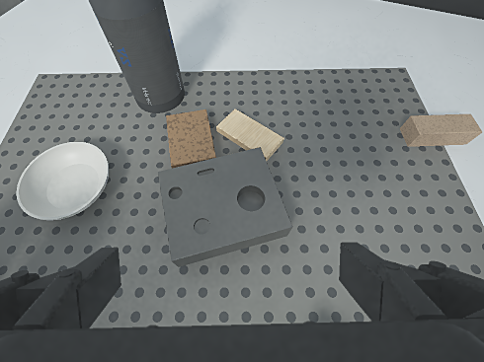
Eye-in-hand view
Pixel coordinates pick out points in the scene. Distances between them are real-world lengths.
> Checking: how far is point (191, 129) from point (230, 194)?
3.9 inches.
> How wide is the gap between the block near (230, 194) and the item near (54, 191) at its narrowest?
2.0 inches.
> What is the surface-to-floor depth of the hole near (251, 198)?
0.5 inches.
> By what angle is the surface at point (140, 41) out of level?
90 degrees.
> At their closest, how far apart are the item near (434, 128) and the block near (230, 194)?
6.6 inches.
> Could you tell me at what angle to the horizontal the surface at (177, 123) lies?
0 degrees.
